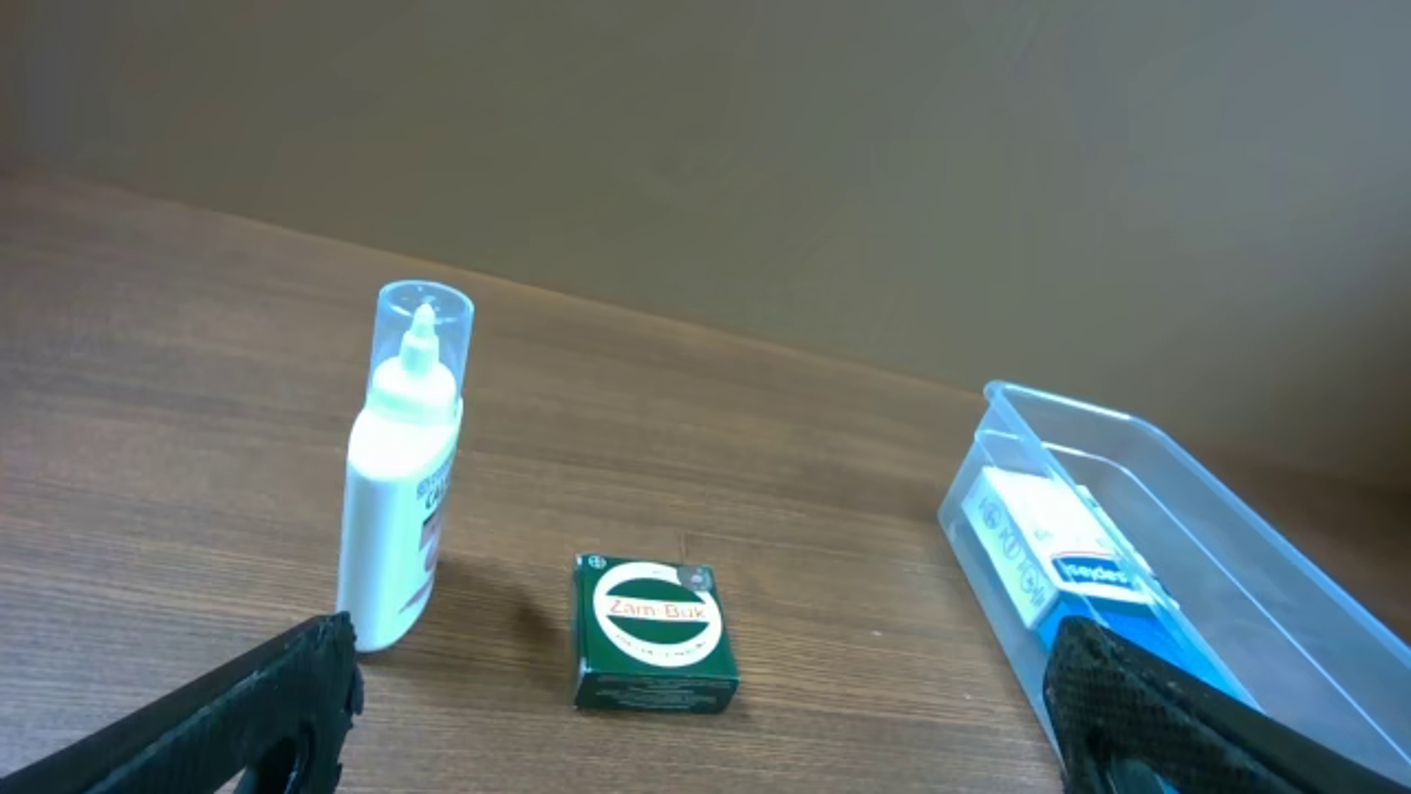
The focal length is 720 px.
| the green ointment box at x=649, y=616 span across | 6.3 cm |
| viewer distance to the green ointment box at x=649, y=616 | 29.4 cm |
